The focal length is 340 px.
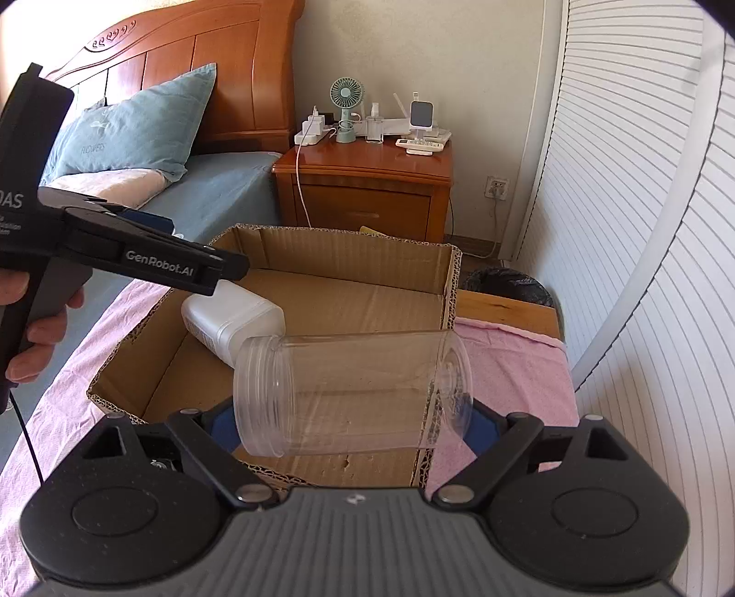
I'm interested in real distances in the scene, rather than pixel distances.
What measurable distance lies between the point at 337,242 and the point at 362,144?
0.735 metres

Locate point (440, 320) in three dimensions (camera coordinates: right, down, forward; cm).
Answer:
(8.3, 0.6, 32.9)

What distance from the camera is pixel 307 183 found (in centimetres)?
86.1

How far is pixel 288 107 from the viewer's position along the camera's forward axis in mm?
913

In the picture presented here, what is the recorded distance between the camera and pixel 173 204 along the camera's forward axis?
0.756m

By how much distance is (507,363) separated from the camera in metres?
0.307

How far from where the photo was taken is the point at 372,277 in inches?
14.41

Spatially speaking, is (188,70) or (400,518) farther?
(188,70)

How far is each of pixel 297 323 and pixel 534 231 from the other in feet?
3.415

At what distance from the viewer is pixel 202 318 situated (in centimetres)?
27.9

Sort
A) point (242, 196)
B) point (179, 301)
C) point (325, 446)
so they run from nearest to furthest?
point (325, 446) < point (179, 301) < point (242, 196)

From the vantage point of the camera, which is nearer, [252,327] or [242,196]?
[252,327]

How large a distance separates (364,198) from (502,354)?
0.661 metres

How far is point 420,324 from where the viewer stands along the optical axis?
12.85 inches

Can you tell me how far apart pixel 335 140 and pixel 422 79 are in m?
0.373

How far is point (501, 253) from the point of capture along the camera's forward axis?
4.293 feet

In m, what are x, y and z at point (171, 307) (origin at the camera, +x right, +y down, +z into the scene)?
(-0.174, -0.006, 0.289)

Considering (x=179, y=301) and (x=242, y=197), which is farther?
(x=242, y=197)

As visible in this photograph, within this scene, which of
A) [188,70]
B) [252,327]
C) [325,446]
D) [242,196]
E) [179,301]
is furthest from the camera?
[188,70]

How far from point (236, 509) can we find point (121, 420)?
51 millimetres

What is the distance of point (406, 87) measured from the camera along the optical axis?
95.6 centimetres

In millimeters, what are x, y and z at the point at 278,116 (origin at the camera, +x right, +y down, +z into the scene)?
(-242, -614, 918)
